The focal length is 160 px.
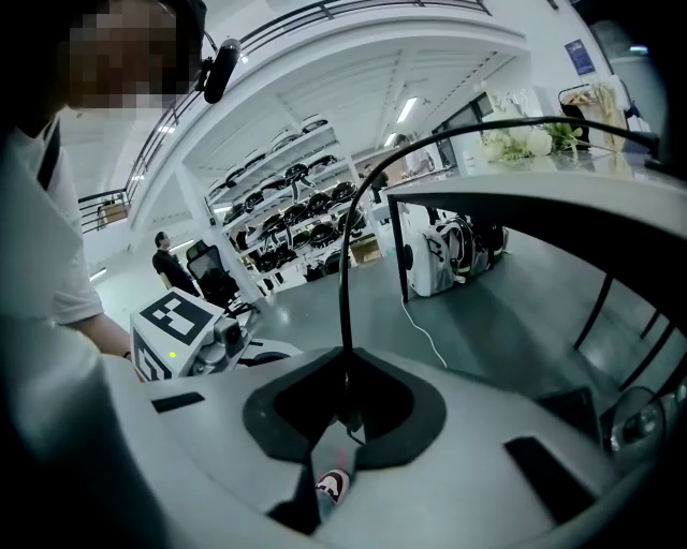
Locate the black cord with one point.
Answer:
(344, 290)

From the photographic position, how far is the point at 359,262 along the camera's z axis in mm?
2107

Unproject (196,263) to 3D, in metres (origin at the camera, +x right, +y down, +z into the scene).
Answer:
(-1.960, -0.085, 1.649)

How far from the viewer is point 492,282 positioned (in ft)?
2.749

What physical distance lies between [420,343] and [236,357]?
2.720ft

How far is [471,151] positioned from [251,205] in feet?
16.715

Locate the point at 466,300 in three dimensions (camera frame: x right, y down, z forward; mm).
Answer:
(693, 183, 832)

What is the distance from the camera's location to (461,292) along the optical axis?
35.71 inches

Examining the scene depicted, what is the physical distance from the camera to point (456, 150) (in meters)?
3.583

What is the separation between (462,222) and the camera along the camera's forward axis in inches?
34.78

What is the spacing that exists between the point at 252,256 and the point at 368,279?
1826 mm

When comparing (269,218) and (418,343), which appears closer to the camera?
(418,343)

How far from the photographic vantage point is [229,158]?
239.6cm

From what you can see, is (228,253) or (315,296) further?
(228,253)

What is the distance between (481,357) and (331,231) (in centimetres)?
181.1

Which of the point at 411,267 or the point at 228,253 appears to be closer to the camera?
the point at 411,267

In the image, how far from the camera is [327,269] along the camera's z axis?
7.215 ft

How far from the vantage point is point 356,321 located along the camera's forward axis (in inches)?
43.76
